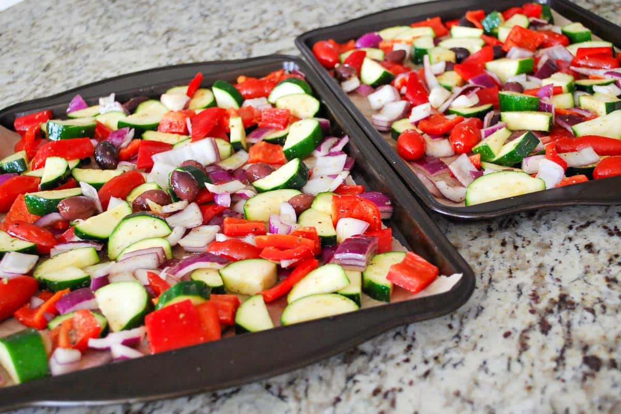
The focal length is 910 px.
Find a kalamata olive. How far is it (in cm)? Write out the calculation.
Position in the image: (151, 196)
Edges: (131, 205), (168, 195)
Size in the image = √((168 − 131)² + (205 − 195)²) = 38 px
Physical size ≈ 2.6 cm
Depth = focal length × physical size ÷ size in the image = 910 × 2.6 ÷ 38 = 62.3 cm
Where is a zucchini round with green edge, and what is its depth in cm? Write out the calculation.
Position in the image: (501, 186)
Edges: (466, 192), (544, 181)
Size in the image = √((544 − 466)² + (192 − 181)²) = 79 px
Physical size ≈ 5.1 cm
Depth = focal length × physical size ÷ size in the image = 910 × 5.1 ÷ 79 = 58.7 cm
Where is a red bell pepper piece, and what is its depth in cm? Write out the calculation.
Position in the image: (174, 327)
Edges: (146, 335), (201, 321)
Size in the image = √((201 − 146)² + (335 − 321)²) = 57 px
Physical size ≈ 3.0 cm
Depth = focal length × physical size ÷ size in the image = 910 × 3.0 ÷ 57 = 47.9 cm
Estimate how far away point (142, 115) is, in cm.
70.8
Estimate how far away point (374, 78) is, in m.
0.735
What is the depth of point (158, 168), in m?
0.646
